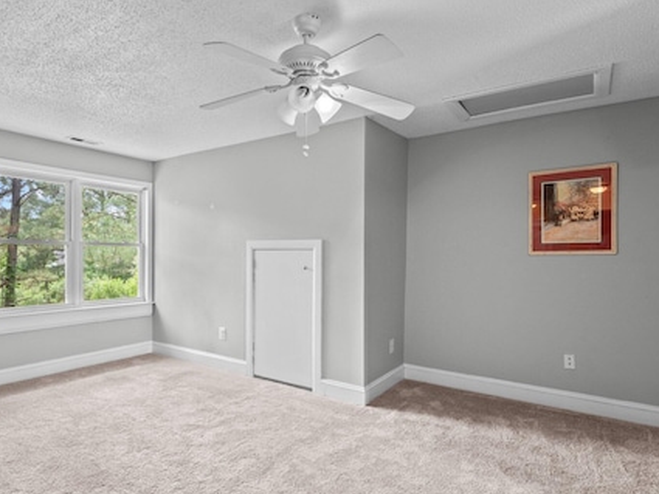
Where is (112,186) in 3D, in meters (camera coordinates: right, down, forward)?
(-2.60, -0.71, 4.77)

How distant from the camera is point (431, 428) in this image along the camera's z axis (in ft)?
9.82

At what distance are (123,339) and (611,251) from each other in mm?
5007

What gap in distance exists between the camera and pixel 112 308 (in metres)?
4.62

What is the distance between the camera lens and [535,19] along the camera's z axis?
7.20 ft

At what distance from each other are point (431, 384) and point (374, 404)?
0.83 m

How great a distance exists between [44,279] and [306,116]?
353 cm

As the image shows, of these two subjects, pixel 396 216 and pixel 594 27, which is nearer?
pixel 594 27

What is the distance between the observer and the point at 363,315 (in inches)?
138

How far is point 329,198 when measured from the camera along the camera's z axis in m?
3.74

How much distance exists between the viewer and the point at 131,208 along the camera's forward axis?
5.04 metres

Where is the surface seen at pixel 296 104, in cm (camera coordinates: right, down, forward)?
(-19, -79, 232)

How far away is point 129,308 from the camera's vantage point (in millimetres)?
4814

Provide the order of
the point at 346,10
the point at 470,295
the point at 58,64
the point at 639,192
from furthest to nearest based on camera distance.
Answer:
the point at 470,295
the point at 639,192
the point at 58,64
the point at 346,10

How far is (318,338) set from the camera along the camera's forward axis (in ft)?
12.1

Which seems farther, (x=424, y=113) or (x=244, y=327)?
(x=244, y=327)

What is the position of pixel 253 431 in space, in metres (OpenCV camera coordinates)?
(-0.55, 1.33, 2.86)

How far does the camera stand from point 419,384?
401cm

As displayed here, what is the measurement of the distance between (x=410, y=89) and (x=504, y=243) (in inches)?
66.1

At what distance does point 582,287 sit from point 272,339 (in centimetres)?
277

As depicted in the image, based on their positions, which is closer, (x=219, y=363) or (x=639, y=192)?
(x=639, y=192)

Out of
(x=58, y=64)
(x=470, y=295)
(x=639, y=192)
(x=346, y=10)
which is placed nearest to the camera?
(x=346, y=10)

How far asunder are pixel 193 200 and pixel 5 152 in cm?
182
